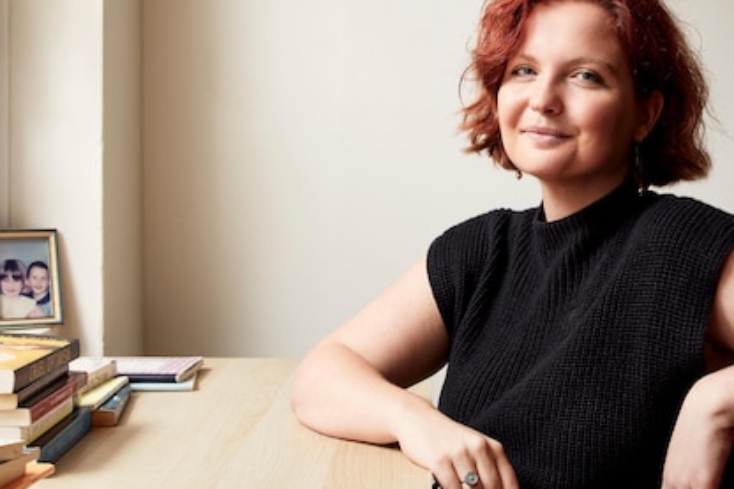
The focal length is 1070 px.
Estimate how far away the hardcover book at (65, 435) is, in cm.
120.1
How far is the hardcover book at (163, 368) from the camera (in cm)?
157.2
